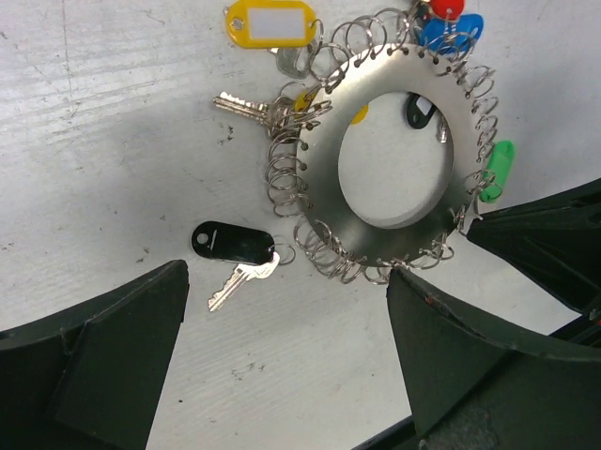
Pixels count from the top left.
To slide the blue key at (x=470, y=23) to the nearest side edge of the photo, which way should it move, left or right?
right
Does the blue key at (x=470, y=23) lie within pixel columns 0 to width / 2?
no
